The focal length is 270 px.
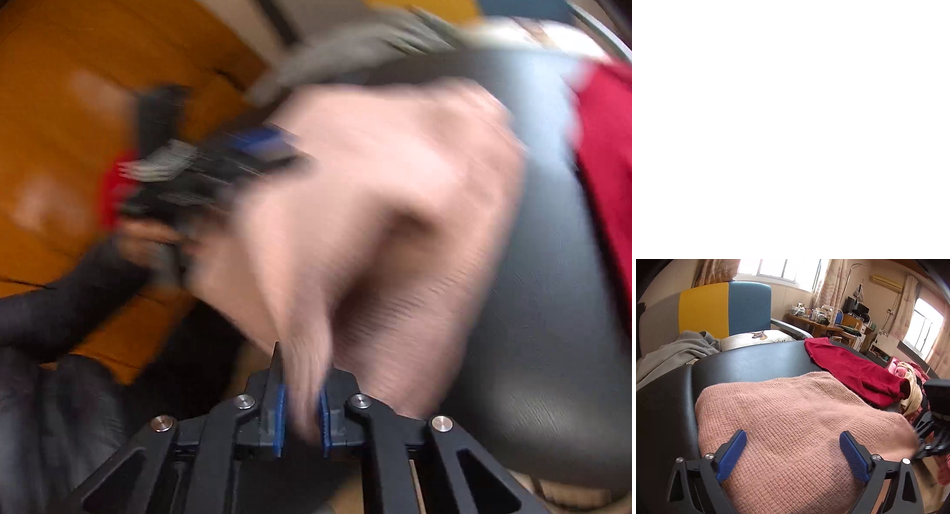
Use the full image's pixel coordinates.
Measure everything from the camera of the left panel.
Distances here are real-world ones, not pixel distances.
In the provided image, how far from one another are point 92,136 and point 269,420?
4.596 feet

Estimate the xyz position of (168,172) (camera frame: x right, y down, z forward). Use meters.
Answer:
(-0.108, -0.065, 0.168)

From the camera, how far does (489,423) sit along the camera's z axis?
4.36 inches

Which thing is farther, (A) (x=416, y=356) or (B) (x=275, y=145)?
(B) (x=275, y=145)

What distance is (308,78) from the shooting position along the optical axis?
563mm

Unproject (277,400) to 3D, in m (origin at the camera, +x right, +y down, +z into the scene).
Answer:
(-0.012, 0.047, 0.077)

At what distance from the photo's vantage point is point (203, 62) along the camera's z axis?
3.615 ft

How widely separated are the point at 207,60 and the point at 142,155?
1.478m

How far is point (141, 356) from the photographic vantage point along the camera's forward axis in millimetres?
1079

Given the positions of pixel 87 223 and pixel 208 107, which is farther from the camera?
pixel 208 107

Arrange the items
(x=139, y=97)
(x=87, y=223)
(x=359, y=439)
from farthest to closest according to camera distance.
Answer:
(x=87, y=223) > (x=139, y=97) > (x=359, y=439)

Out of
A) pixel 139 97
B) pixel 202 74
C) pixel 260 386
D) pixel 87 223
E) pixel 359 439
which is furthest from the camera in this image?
pixel 202 74

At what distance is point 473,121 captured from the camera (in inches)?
8.10

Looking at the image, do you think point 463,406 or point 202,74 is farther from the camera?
point 202,74

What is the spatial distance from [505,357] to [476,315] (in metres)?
0.036

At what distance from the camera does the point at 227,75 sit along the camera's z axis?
3.945 feet

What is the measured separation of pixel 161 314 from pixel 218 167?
4.205 feet

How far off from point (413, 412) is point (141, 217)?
24.7 cm

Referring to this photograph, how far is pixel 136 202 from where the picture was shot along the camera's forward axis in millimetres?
177

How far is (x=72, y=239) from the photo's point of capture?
0.815m

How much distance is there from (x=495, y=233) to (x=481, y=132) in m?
0.109

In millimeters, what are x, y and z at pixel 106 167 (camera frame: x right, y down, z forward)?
(-947, -441, 901)

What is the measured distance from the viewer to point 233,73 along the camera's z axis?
1.220 meters
